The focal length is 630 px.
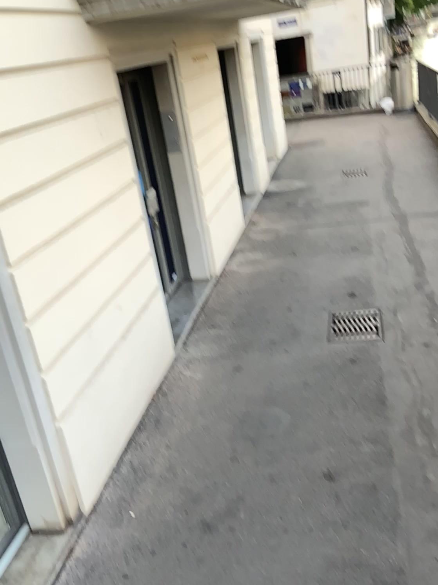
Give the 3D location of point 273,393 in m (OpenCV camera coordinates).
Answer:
(0.36, 0.67, 4.18)

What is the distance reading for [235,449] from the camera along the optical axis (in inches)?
144

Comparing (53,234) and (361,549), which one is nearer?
(361,549)

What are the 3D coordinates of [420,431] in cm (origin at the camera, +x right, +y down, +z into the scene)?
(114, 79, 353)

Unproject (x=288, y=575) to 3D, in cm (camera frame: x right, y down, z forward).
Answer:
(30, 124, 276)

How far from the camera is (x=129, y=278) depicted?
13.9 ft

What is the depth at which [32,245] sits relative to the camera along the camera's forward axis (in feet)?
10.1

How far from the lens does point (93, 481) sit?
348 cm

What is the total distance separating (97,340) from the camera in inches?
144

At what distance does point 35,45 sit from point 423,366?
9.96 feet

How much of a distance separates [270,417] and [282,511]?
85 centimetres

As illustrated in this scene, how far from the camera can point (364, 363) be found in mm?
4341

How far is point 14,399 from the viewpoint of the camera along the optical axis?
9.78ft

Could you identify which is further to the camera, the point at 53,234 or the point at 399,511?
the point at 53,234

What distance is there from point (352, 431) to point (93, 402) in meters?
1.49

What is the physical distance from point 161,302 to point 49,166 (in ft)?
6.08

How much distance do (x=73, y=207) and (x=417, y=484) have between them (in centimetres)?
233

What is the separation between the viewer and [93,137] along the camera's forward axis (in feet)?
12.5

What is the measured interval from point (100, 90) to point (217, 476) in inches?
95.8

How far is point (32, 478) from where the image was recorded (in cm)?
316
